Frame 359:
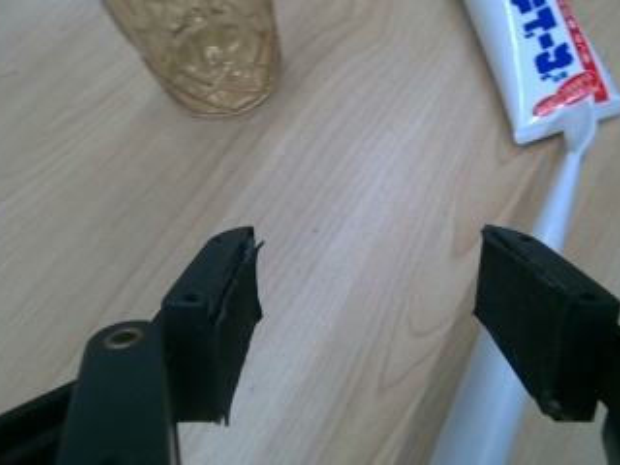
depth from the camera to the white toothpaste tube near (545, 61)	20.5 cm
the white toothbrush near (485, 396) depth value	16.5 cm
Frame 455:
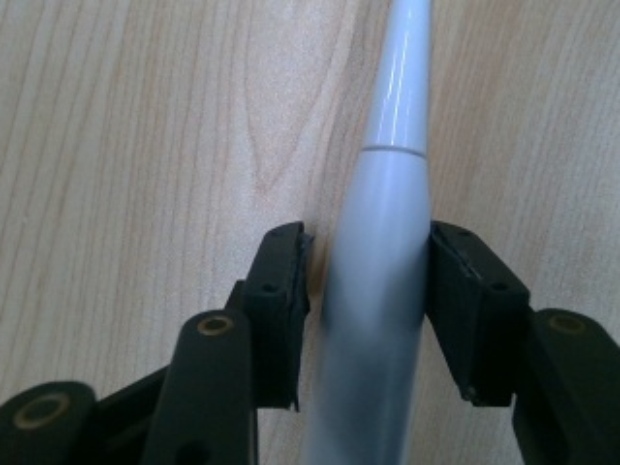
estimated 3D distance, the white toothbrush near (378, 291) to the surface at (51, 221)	9.5 cm
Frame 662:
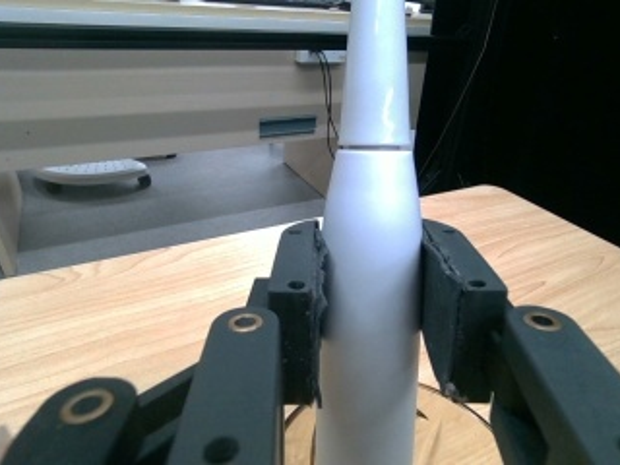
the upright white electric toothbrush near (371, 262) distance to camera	9.2 cm
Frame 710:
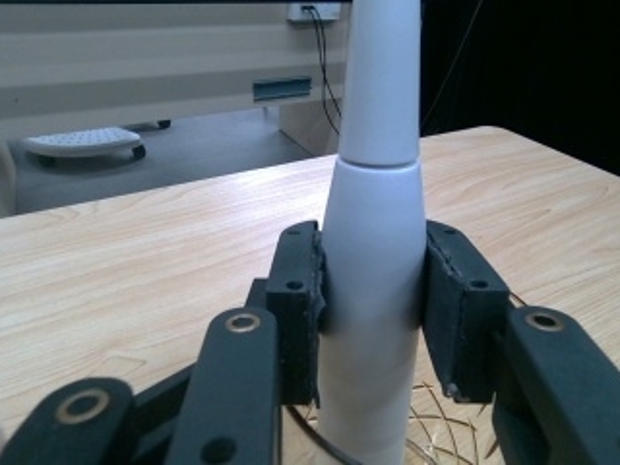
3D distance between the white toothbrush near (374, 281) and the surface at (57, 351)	20.8 cm
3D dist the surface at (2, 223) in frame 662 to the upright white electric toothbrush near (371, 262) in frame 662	144.8 cm
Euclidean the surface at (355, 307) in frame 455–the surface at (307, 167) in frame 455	4.4 cm
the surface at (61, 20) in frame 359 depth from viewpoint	27.6 cm
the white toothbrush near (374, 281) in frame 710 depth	9.0 cm
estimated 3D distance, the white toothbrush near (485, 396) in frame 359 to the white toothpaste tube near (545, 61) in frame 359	16.4 cm
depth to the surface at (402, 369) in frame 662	9.7 cm
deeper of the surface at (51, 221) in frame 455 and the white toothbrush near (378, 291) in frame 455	the surface at (51, 221) in frame 455
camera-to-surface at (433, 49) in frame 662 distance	120.4 cm
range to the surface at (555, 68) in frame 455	10.9 cm
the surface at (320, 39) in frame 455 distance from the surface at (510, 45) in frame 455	5.1 cm
